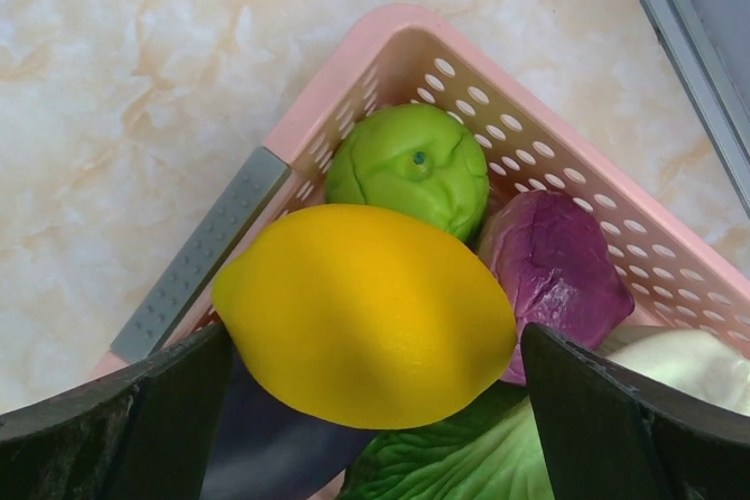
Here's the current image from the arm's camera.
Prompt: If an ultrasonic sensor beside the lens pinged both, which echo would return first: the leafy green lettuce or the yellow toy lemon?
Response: the yellow toy lemon

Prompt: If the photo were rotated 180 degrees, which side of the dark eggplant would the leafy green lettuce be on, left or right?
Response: left

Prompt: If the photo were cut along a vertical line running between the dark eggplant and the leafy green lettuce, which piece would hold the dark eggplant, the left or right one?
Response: left

